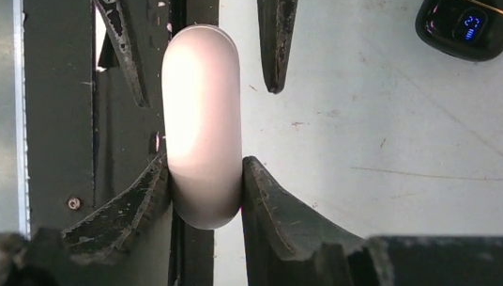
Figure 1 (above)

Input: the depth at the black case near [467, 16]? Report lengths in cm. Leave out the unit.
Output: 24.4
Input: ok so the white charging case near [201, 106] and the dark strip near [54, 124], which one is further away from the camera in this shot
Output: dark strip
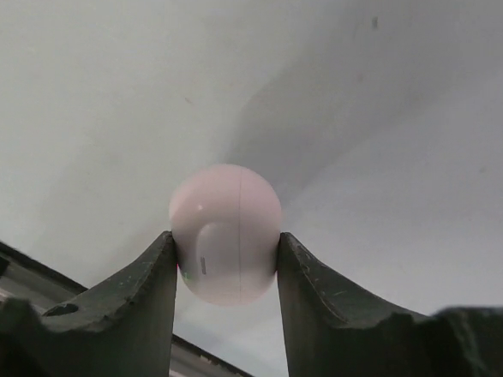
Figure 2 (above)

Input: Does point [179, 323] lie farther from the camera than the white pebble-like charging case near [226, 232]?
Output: Yes
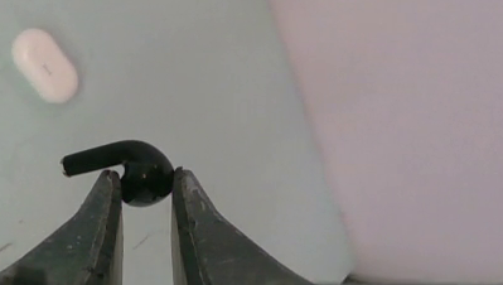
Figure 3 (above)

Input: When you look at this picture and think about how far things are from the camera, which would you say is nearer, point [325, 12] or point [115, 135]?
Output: point [115, 135]
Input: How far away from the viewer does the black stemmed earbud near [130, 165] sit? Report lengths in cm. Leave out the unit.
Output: 13.6
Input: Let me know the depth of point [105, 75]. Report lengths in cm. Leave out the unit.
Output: 48.4
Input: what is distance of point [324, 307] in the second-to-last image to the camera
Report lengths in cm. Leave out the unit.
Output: 7.5
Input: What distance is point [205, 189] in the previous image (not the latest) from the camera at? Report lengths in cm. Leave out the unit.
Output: 11.4
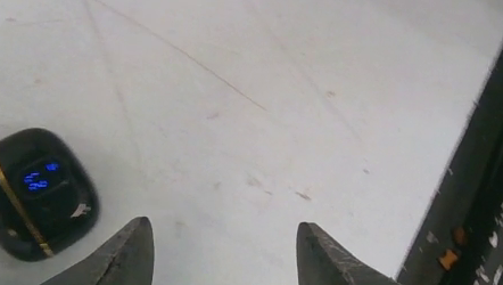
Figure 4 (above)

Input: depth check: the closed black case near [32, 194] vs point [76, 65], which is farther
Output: point [76, 65]
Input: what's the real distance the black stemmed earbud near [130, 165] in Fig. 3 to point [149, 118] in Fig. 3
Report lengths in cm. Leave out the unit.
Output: 39.5
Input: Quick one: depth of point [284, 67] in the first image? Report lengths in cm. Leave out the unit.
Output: 13.4
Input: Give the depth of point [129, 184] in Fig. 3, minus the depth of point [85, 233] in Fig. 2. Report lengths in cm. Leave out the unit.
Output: -4.5
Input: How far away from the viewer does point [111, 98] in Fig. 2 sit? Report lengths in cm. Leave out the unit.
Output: 14.0
